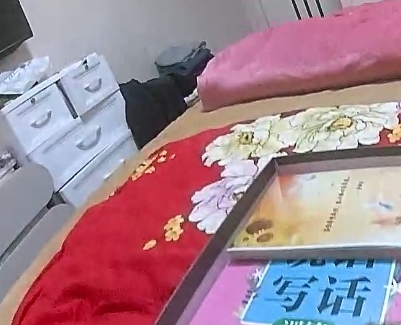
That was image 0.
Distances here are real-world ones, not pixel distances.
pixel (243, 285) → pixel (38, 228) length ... 1.167 m
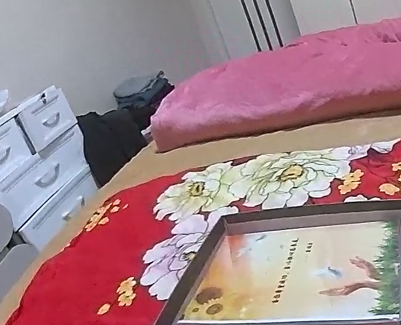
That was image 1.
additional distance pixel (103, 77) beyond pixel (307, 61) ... 1.611 m
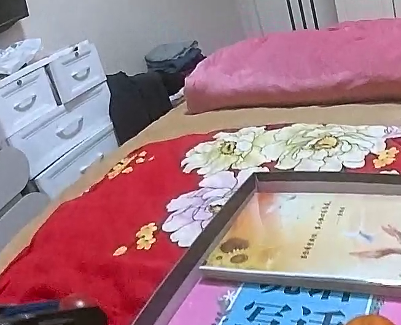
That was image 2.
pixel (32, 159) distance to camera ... 1.414 m
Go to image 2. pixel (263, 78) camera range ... 0.826 m
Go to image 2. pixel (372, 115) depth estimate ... 0.619 m
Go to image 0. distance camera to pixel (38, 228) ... 1.291 m
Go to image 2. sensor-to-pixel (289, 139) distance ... 0.563 m
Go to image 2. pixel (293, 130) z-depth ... 0.579 m
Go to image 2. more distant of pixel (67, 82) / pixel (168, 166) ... Pixel (67, 82)
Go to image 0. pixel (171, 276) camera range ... 0.382 m
